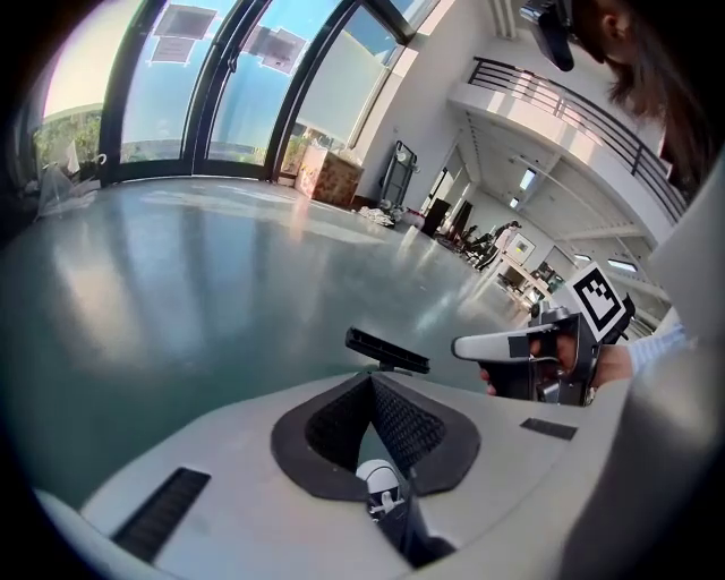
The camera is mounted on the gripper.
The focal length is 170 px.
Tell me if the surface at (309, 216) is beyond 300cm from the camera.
No
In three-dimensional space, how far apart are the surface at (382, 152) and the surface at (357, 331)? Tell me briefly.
They're about 248cm apart.
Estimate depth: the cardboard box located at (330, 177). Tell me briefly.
153cm from the camera.
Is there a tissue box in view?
No
